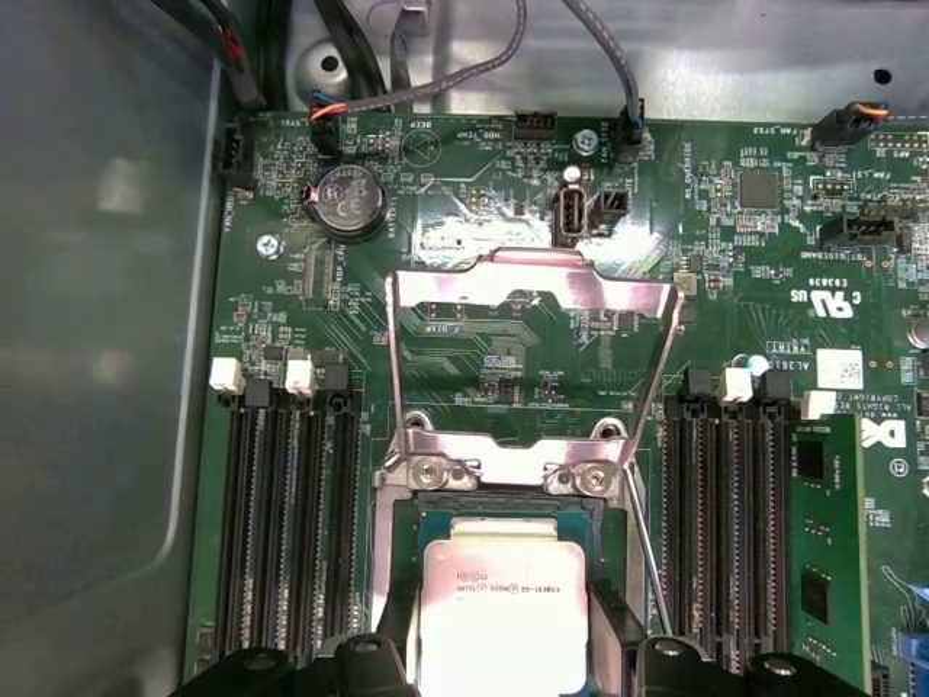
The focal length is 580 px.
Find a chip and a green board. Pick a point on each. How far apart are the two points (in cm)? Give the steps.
Chip: at (759, 192), depth: about 17.1 cm
Green board: at (520, 371), depth: about 16.7 cm
Offset across the image: about 9.0 cm
Depth offset = 17.1 - 16.7 = 0.4 cm
Distance = sqrt(offset across the image^2 + depth offset^2) = sqrt(9.0^2 + 0.4^2) = 9.0 cm
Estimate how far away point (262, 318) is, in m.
0.172
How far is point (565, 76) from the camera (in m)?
0.191
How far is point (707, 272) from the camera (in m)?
0.169
